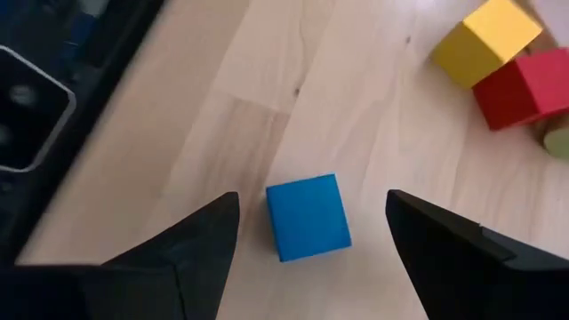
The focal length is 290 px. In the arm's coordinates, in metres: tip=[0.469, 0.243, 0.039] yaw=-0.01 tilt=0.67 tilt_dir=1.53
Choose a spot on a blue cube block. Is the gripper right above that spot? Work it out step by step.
Blue cube block: pixel (307, 218)
Spot straight below the gripper: (311, 210)
Offset right in the picture: about -0.002 m
Offset up in the picture: about -0.002 m
Picture right, in the arm's axes = (cos(yaw), sin(yaw)) = (cos(-0.01), sin(-0.01)) = (1.000, -0.010)
Picture up, in the arm's axes = (-sin(yaw), cos(yaw)) = (0.010, 1.000)
Move = offset right * picture right + offset up * picture up = -0.002 * (1.000, -0.010) + (-0.002) * (0.010, 1.000) = (-0.002, -0.002) m
Goal = tip + move = (0.469, 0.243) + (-0.002, -0.002) = (0.467, 0.241) m
Distance to move = sqrt((-0.002)^2 + (-0.002)^2) = 0.003 m
Lined up (within 0.02 m)? 0.003 < 0.02, so yes
